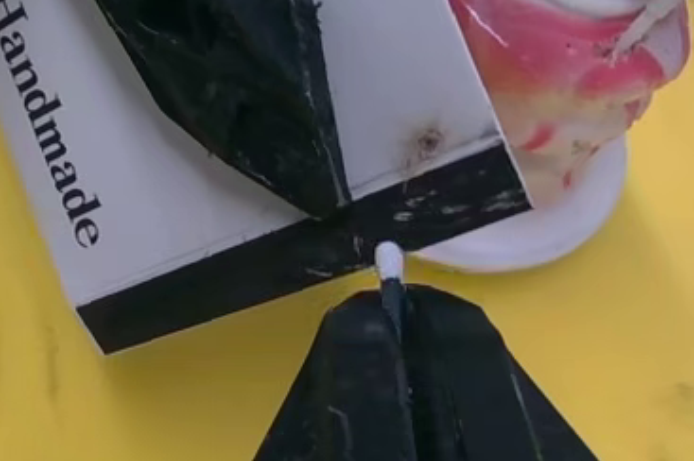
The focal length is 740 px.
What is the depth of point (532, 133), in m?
0.178
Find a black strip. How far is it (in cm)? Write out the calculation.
Location: (473, 191)
Opposite edges: (291, 224), (314, 284)
Size in pixels = sqrt((314 - 291)^2 + (284 - 224)^2) = 64 px
True size: about 1.0 cm
Depth = focal length * true size / size in pixels = 740 * 1.0 / 64 = 11.6 cm
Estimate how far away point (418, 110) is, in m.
0.107
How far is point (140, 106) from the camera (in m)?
0.128
